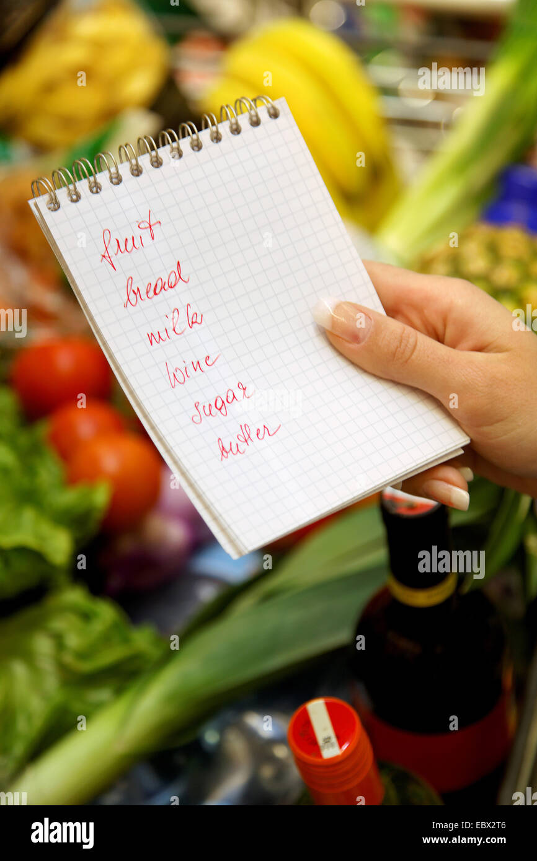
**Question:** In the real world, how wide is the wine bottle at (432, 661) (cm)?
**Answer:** 6.9 cm

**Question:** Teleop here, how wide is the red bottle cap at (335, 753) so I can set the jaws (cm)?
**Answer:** 2.8 cm

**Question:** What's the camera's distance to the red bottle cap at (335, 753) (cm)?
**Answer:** 39.9 cm

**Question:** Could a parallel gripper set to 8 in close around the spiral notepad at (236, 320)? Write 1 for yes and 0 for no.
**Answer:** 1

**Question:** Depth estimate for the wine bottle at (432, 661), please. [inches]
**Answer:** 19.3 in

